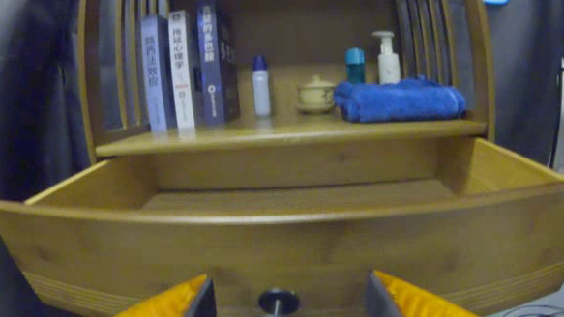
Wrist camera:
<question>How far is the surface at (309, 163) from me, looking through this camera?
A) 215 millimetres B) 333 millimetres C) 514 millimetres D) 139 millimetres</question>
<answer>C) 514 millimetres</answer>
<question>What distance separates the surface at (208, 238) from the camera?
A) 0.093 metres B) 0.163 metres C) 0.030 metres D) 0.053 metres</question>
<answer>B) 0.163 metres</answer>
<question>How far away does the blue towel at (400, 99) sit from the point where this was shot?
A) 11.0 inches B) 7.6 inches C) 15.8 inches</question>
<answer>C) 15.8 inches</answer>
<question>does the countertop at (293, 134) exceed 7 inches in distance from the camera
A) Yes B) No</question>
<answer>A) Yes</answer>
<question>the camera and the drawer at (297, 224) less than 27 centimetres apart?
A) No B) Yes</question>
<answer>B) Yes</answer>
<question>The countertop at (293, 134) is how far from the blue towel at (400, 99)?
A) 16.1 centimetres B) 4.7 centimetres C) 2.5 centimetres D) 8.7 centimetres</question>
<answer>A) 16.1 centimetres</answer>
